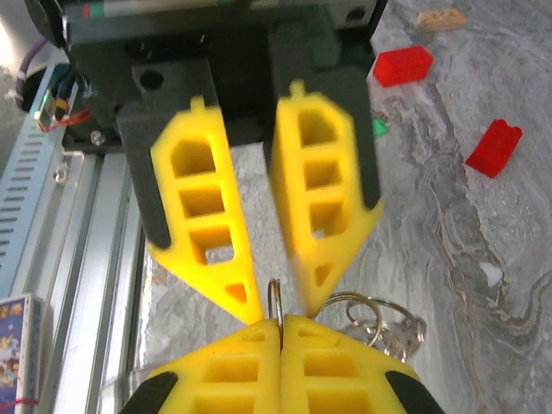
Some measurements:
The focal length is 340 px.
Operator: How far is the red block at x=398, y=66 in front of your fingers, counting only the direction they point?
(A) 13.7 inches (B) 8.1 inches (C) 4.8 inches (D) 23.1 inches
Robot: (A)
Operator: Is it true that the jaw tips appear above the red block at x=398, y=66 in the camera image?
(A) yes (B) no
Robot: (B)
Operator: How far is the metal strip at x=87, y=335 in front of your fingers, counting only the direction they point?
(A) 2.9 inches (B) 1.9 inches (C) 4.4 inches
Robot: (C)
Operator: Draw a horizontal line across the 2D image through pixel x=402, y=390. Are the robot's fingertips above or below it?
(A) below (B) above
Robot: (B)
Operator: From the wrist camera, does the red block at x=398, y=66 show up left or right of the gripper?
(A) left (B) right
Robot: (B)
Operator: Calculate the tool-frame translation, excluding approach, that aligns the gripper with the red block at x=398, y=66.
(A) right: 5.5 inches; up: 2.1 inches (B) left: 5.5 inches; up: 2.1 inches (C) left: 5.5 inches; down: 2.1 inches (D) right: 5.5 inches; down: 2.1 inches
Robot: (A)
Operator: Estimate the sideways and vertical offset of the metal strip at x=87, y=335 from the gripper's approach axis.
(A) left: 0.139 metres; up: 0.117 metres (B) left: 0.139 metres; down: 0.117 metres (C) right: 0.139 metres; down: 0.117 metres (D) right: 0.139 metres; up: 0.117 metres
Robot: (B)
